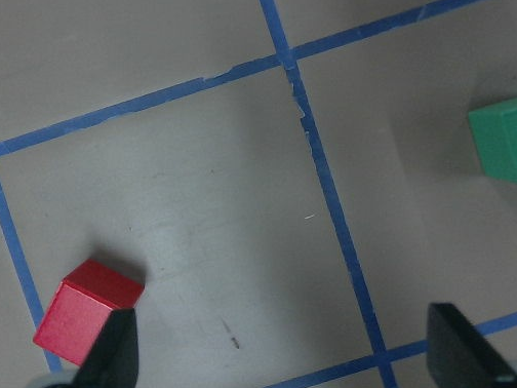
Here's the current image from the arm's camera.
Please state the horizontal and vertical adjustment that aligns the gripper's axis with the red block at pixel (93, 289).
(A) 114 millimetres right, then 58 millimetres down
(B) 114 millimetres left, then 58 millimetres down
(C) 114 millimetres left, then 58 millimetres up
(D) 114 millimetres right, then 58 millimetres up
(B)
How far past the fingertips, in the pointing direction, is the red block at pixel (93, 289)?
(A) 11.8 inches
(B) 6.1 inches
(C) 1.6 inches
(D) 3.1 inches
(B)
